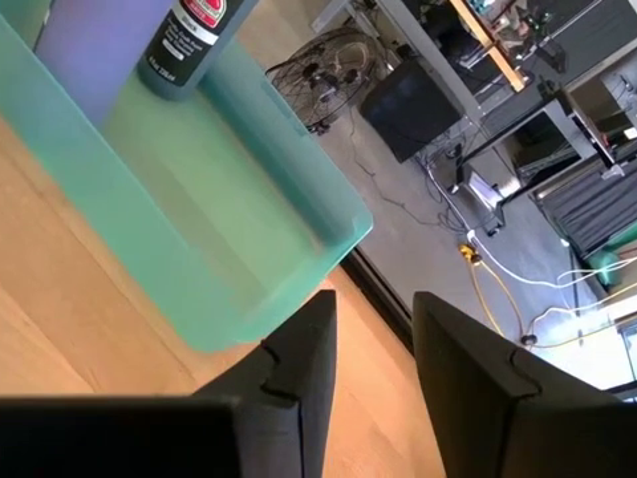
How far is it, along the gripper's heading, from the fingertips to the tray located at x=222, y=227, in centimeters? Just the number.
22.8
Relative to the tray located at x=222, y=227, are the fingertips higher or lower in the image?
lower
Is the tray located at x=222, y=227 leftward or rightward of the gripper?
left
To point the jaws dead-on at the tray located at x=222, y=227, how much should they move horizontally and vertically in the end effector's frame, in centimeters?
left: 10.4, down: 5.9
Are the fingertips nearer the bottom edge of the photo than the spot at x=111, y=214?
yes
